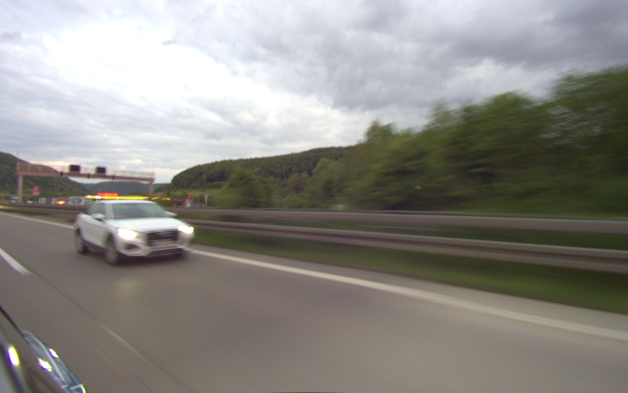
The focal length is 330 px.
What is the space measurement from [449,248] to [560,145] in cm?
4306

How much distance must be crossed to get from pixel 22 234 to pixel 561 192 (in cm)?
3639

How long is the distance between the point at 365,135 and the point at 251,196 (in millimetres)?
29480

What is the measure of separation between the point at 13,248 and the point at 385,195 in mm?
33983

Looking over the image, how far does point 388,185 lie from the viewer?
4039cm

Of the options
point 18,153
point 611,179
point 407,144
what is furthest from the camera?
point 18,153

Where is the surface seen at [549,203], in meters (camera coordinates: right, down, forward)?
(20.45, 0.68, 27.83)

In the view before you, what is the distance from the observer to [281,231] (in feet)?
30.0

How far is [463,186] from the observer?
1342 inches

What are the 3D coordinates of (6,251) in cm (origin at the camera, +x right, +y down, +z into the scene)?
(-865, 156, 933)

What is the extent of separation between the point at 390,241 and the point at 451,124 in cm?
3786

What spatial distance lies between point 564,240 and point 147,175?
6702 cm

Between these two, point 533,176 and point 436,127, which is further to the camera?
point 436,127

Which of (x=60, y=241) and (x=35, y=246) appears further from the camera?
(x=60, y=241)

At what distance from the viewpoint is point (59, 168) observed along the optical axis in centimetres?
5210

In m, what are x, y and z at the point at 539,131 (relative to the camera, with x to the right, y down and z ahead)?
(23.11, -6.22, 32.70)

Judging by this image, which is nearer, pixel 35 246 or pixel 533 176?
pixel 35 246

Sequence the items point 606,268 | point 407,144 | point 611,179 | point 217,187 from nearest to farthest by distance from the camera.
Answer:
point 606,268
point 217,187
point 611,179
point 407,144

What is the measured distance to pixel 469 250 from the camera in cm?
587

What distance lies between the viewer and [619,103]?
29.8 metres

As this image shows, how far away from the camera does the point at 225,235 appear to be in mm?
11790

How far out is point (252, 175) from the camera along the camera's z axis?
219 feet

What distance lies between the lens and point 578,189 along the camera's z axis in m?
28.5
